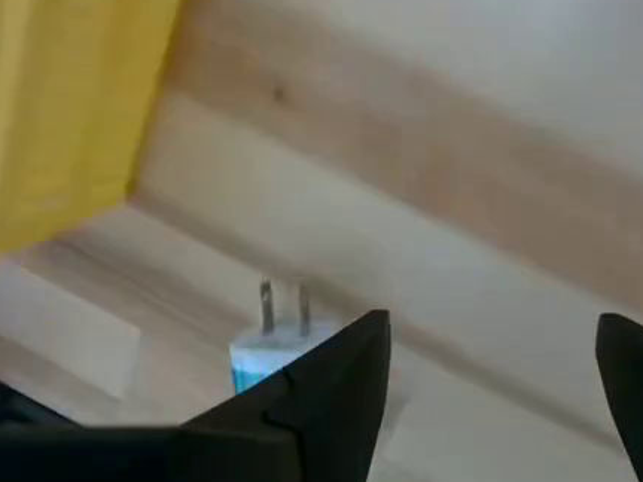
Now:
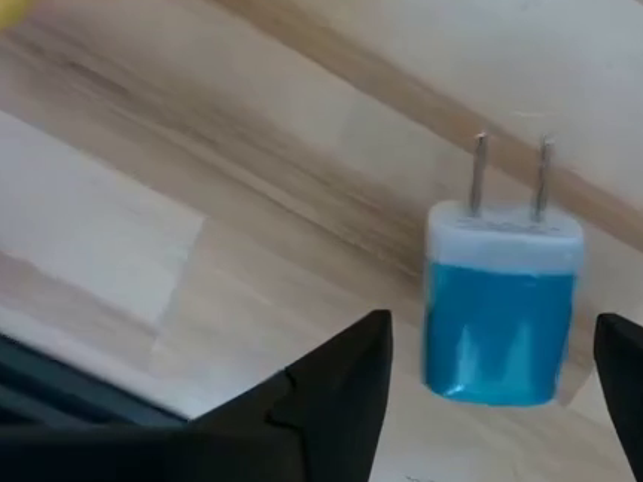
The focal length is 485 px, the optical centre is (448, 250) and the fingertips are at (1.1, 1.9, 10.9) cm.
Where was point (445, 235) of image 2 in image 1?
[238, 355]
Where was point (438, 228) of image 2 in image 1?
[233, 350]
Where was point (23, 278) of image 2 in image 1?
[48, 369]
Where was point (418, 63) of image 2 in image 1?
[254, 236]
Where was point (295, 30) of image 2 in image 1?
[184, 221]
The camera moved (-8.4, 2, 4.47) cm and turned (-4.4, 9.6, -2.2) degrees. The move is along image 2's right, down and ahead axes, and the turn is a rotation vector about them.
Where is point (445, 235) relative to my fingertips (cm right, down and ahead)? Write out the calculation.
Match in image 1: (238, 355)
Lens distortion: small
With the camera's turn undone = (238, 355) rotated by (4.4, -9.6, 2.2) degrees = (133, 314)
Disparity in x = 133 - 445 = -312 px
Pixels from centre = 133 - 448 = -315 px
Depth = (focal length * move right - pixels from centre * move ahead) / disparity = (485 * (-8.4) - (-315) * 4.47) / (-312) = (-4074 - (-1408.05)) / (-312) = -2665.95 / (-312) = 8.5 cm
Right of the camera = (x - centre x) * depth / focal length = (445 - 448) * 8.5 / 485 = -0.1 cm
Down from the camera = (y - centre y) * depth / focal length = (235 - 250) * 8.5 / 485 = -0.3 cm
From the fingertips = (right, down, depth) - fingertips = (-0.1, -0.3, 8.5) - (1.1, 1.9, 10.9) = (-1.2, -2.2, -2.4) cm
Between the fingers? no
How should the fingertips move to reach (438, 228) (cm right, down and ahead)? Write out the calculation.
Match in image 1: (233, 350)
Lens distortion: small
With the camera's turn undone = (233, 350) rotated by (4.4, -9.6, 2.2) degrees = (127, 309)
Disparity in x = 127 - 438 = -311 px
Pixels from centre = 127 - 448 = -321 px
Depth = (focal length * move right - pixels from centre * move ahead) / disparity = (485 * (-8.4) - (-321) * 4.47) / (-311) = (-4074 - (-1434.87)) / (-311) = -2639.13 / (-311) = 8.5 cm
Right of the camera = (x - centre x) * depth / focal length = (438 - 448) * 8.5 / 485 = -0.2 cm
Down from the camera = (y - centre y) * depth / focal length = (228 - 250) * 8.5 / 485 = -0.4 cm
From the fingertips = (right, down, depth) - fingertips = (-0.2, -0.4, 8.5) - (1.1, 1.9, 10.9) = (-1.3, -2.3, -2.4) cm
Between the fingers? no
